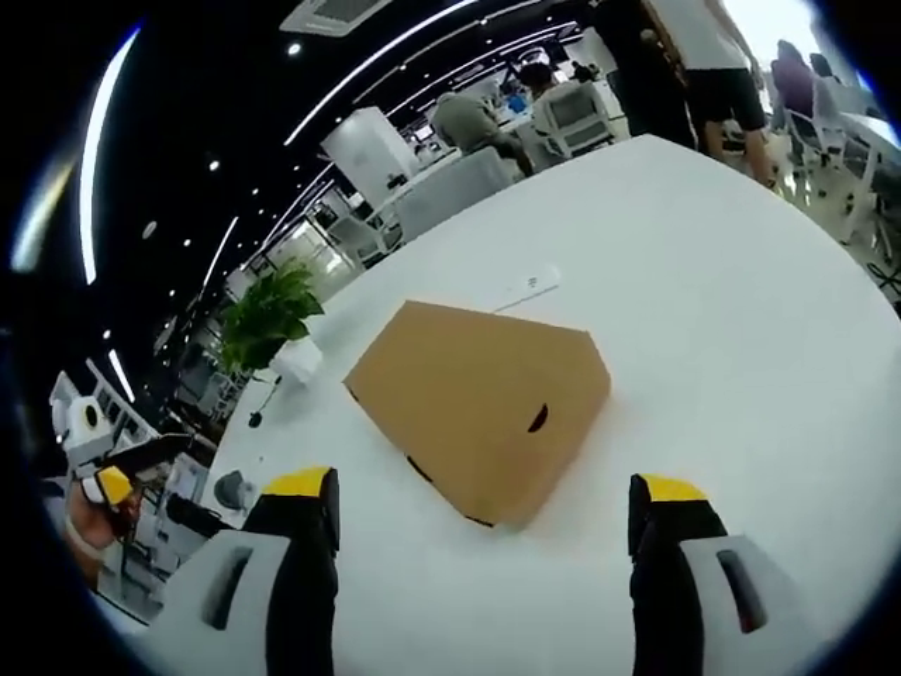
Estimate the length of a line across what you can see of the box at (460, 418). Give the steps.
Real size: about 15.1 cm
Edge pixels: (420, 472), (533, 322)
Size in the image = sqrt((533 - 420)^2 + (472 - 322)^2) = 188 px
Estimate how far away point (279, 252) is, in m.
4.80
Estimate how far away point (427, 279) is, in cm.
68.8
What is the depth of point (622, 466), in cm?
20.8
